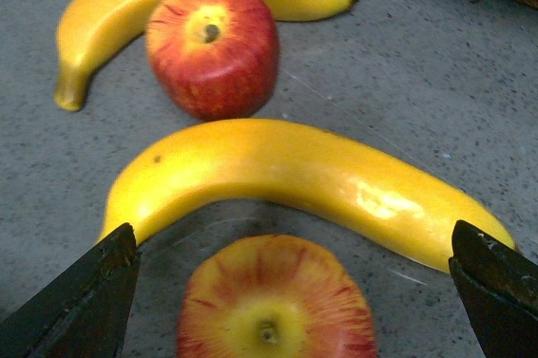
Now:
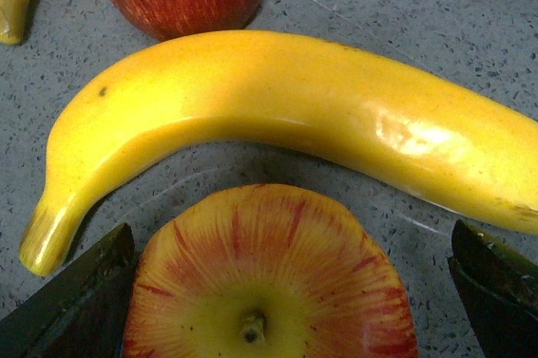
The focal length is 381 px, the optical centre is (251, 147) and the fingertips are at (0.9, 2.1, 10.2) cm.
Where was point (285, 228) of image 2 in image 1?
[292, 265]
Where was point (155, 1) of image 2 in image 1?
[200, 95]
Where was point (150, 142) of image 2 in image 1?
[189, 198]
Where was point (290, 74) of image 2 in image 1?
[297, 155]
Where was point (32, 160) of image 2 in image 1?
[86, 206]
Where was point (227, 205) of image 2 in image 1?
[253, 248]
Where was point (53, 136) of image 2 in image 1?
[114, 191]
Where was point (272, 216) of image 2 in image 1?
[283, 257]
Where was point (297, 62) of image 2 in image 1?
[303, 146]
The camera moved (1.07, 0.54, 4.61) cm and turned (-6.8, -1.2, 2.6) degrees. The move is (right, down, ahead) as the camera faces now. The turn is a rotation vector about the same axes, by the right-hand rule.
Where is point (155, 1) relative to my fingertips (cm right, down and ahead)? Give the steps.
In image 1: (200, 95)
Lens distortion: small
With the camera's turn undone = (200, 95) rotated by (6.8, 1.2, -2.6) degrees = (204, 50)
Shift in x = 204 - 155 = 49 px
Pixels from centre = 204 - 251 = -47 px
Depth = (focal length * move right - pixels from centre * move ahead) / shift = (381 * 1.07 - (-47) * 4.61) / 49 = (407.67 - (-216.67)) / 49 = 624.34 / 49 = 12.7 cm
Right of the camera = (x - centre x) * depth / focal length = (155 - 251) * 12.7 / 381 = -3.2 cm
Down from the camera = (y - centre y) * depth / focal length = (1 - 147) * 12.7 / 381 = -4.9 cm
Offset = (right, down, depth) - fingertips = (-3.2, -4.9, 12.7) - (0.9, 2.1, 10.2) = (-4.1, -7.0, 2.5) cm
Would the fingertips close on that exact spot? no
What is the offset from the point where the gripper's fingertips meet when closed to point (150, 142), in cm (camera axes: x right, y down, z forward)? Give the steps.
In image 1: (189, 198)
Lens distortion: small
With the camera's turn undone = (189, 198) rotated by (6.8, 1.2, -2.6) degrees = (199, 155)
Shift in x = 199 - 150 = 49 px
Pixels from centre = 199 - 251 = -52 px
Depth = (focal length * move right - pixels from centre * move ahead) / shift = (381 * 1.07 - (-52) * 4.61) / 49 = (407.67 - (-239.72)) / 49 = 647.39 / 49 = 13.2 cm
Right of the camera = (x - centre x) * depth / focal length = (150 - 251) * 13.2 / 381 = -3.5 cm
Down from the camera = (y - centre y) * depth / focal length = (142 - 147) * 13.2 / 381 = -0.2 cm
Offset = (right, down, depth) - fingertips = (-3.5, -0.2, 13.2) - (0.9, 2.1, 10.2) = (-4.4, -2.3, 3.0) cm
Would the fingertips close on that exact spot? no
